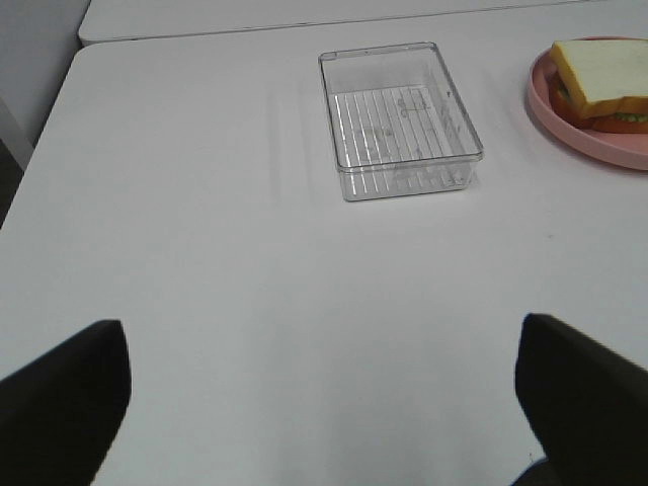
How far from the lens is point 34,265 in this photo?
0.448m

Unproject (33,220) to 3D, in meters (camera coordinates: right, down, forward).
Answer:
(-0.276, -0.001, 0.484)

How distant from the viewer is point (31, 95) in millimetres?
576

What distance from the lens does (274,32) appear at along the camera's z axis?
0.688m

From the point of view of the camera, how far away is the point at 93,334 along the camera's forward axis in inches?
4.15

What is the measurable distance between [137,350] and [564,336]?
35.4 centimetres

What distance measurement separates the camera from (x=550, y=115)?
518mm

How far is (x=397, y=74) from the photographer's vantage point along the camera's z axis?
23.27 inches

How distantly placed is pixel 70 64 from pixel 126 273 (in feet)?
1.295

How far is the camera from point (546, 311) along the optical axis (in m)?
0.396

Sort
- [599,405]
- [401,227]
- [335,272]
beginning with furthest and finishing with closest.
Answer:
[401,227], [335,272], [599,405]

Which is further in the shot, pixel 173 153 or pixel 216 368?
pixel 173 153

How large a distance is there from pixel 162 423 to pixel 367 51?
42.6cm

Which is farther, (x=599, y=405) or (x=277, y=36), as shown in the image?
(x=277, y=36)

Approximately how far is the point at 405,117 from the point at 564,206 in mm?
191

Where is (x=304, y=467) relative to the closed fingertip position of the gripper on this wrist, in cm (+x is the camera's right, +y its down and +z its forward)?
(-1.1, 12.9, 20.8)

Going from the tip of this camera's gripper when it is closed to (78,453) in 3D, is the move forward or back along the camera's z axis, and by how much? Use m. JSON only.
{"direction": "back", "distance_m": 0.023}

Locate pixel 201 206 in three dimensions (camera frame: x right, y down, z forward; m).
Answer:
(-0.117, -0.014, 0.487)

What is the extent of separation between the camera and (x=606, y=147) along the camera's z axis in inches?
18.80

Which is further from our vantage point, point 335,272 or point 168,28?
point 168,28

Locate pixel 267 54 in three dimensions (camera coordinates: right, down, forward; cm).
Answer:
(-7.1, -21.8, 65.6)

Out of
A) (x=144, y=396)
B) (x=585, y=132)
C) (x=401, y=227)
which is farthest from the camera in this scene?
(x=585, y=132)

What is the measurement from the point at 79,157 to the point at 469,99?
43.6 centimetres

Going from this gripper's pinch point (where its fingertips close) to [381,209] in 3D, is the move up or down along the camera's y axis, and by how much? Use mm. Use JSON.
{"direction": "up", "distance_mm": 43}

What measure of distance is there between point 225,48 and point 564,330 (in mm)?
643

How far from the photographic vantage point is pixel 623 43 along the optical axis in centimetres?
55.5

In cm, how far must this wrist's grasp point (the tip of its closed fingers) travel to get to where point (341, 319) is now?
28.3
